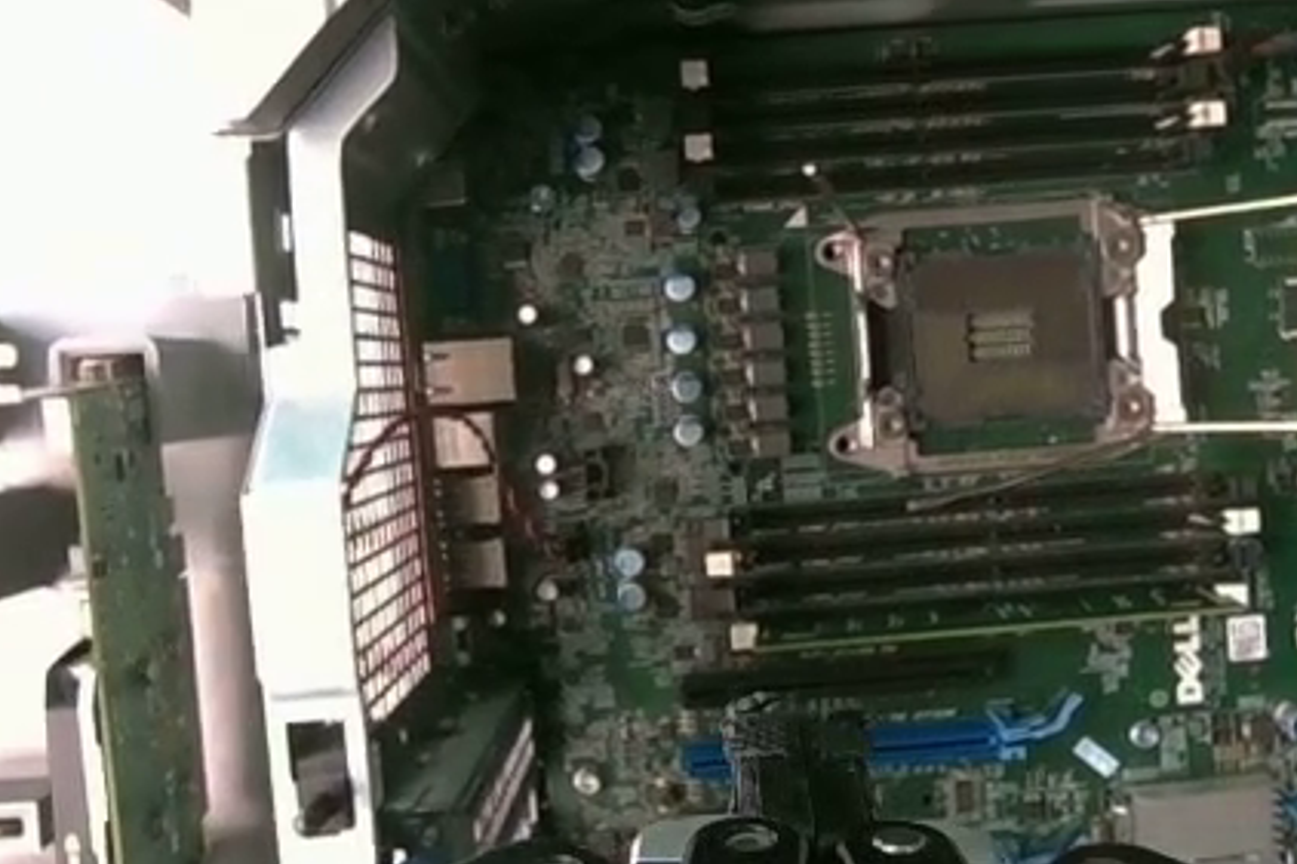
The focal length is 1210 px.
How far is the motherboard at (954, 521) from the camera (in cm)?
35.4
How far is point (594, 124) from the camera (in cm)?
34.3
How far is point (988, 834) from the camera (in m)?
0.357
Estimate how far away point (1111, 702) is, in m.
0.357
